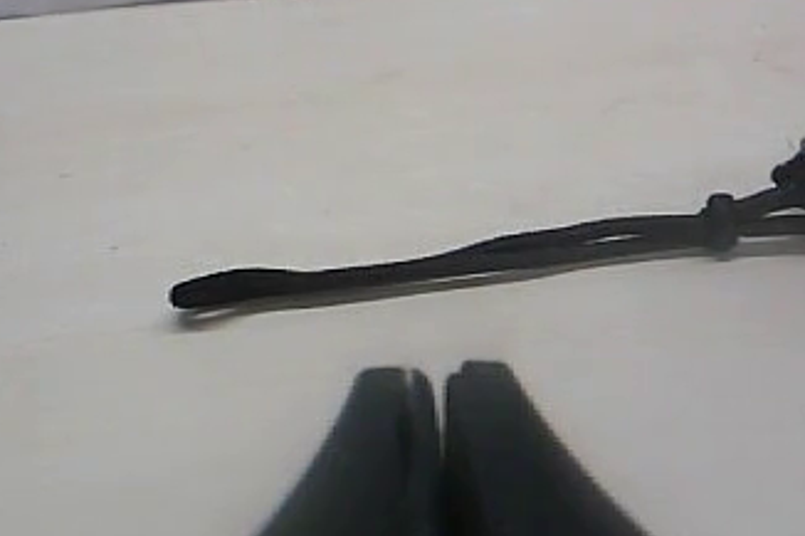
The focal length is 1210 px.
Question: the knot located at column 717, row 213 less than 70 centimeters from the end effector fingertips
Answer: yes

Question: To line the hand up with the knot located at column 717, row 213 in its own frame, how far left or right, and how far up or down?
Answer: right by 10.6 centimeters, then down by 9.9 centimeters

